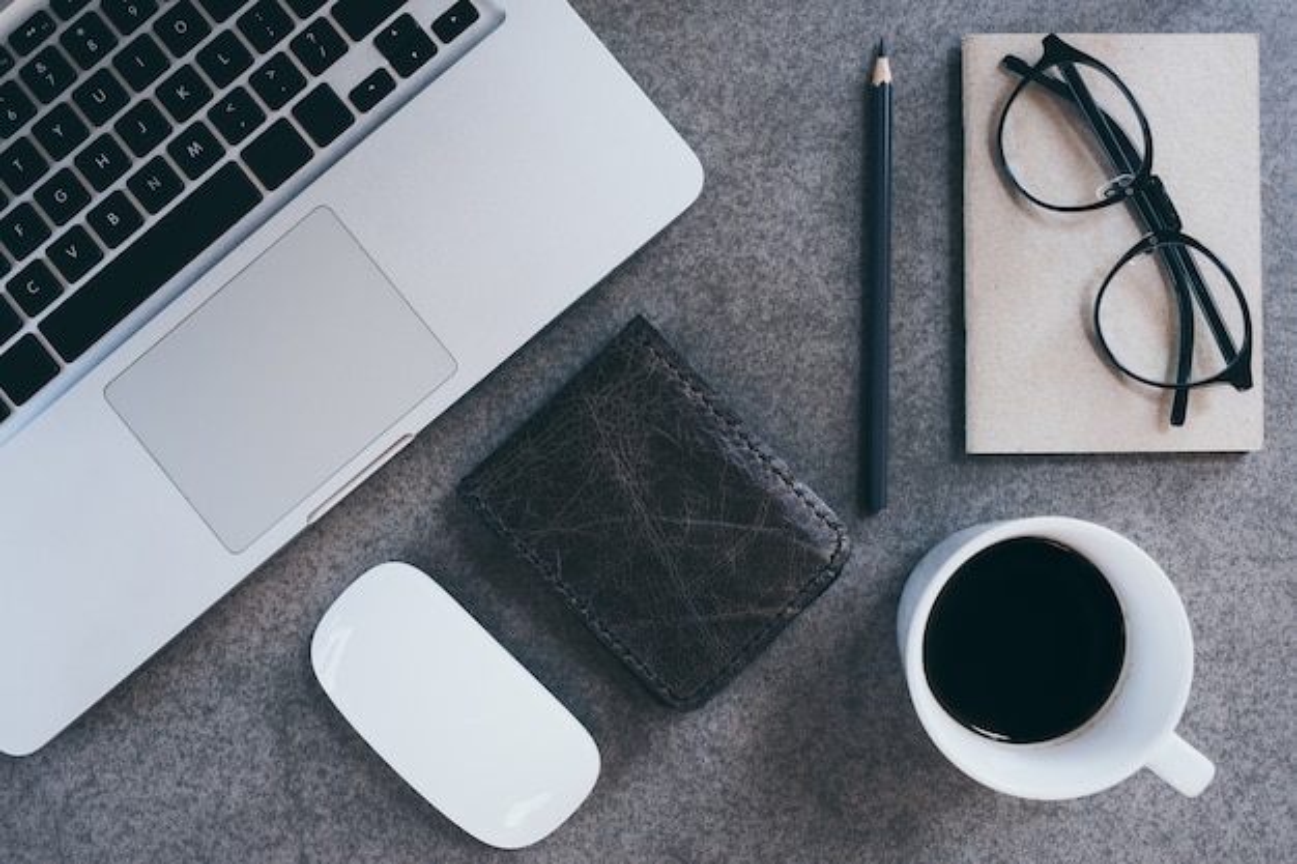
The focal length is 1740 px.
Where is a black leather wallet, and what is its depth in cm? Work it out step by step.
Pixel: (659, 516)
Opposite edges: (548, 405), (775, 632)
Apparent size = sqrt((775 - 548)^2 + (632 - 405)^2) = 321 px
Physical size ≈ 11.3 cm
Depth = focal length * physical size / apparent size = 1740 * 11.3 / 321 = 61.3 cm
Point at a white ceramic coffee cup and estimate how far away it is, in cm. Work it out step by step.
Pixel: (1121, 715)
Opposite edges: (914, 570), (1213, 769)
Apparent size = sqrt((1213 - 914)^2 + (769 - 570)^2) = 359 px
Physical size ≈ 11.6 cm
Depth = focal length * physical size / apparent size = 1740 * 11.6 / 359 = 56.2 cm
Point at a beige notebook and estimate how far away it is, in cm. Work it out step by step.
Pixel: (1080, 251)
Opposite edges: (1051, 450), (1163, 36)
Apparent size = sqrt((1163 - 1051)^2 + (450 - 36)^2) = 429 px
Physical size ≈ 15.3 cm
Depth = focal length * physical size / apparent size = 1740 * 15.3 / 429 = 62.1 cm
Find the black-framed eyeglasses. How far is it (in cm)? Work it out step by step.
Pixel: (1167, 266)
Opposite edges: (1018, 59), (1213, 382)
Apparent size = sqrt((1213 - 1018)^2 + (382 - 59)^2) = 377 px
Physical size ≈ 13.5 cm
Depth = focal length * physical size / apparent size = 1740 * 13.5 / 377 = 62.3 cm
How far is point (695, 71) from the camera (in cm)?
62.8
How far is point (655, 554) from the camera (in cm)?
60.9
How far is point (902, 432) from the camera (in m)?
0.627
